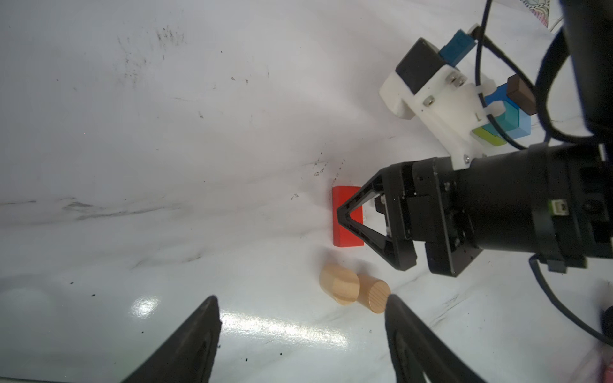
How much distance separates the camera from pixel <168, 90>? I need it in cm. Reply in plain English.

Looking through the camera, pixel <168, 90> is about 19.5 centimeters away.

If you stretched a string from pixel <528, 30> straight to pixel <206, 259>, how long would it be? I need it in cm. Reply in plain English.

Taking depth into account, pixel <528, 30> and pixel <206, 259> are 72.2 centimeters apart.

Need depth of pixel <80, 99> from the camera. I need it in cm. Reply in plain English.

From where the picture was taken, pixel <80, 99> is about 17.1 centimeters away.

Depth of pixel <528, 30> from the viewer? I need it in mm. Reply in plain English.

The distance between the lens and pixel <528, 30> is 454 millimeters.

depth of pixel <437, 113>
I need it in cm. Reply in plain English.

Seen from the camera, pixel <437, 113> lies at a depth of 15.2 centimeters.

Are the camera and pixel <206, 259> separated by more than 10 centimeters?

yep

